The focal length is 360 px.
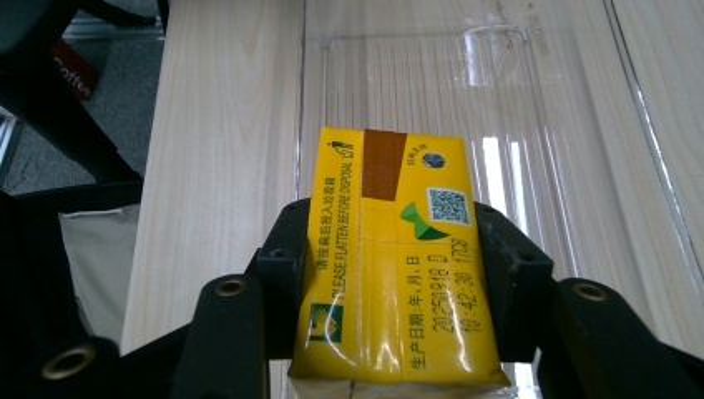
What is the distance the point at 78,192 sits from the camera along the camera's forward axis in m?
0.451

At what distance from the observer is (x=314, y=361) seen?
0.067 m

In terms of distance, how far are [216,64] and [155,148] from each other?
0.257 ft

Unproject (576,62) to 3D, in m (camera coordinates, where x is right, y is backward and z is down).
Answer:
(0.163, -0.257, -0.100)

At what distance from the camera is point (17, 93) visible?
32.5 centimetres

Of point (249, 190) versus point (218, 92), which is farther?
point (218, 92)

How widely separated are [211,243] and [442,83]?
190 millimetres

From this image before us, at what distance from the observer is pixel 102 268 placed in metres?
0.309

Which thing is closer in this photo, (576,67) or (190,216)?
(190,216)

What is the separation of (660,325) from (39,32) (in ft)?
1.394

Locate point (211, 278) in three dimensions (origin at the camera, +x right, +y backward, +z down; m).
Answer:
(-0.084, -0.217, 0.047)

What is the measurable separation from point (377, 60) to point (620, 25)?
7.22 inches

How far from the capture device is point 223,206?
232mm

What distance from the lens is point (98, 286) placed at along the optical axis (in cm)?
30.3

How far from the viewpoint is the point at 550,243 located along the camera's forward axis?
0.703 ft

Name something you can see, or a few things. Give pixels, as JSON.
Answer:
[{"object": "yellow juice box", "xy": [399, 268]}]

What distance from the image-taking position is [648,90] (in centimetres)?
24.7

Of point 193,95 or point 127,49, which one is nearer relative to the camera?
point 193,95
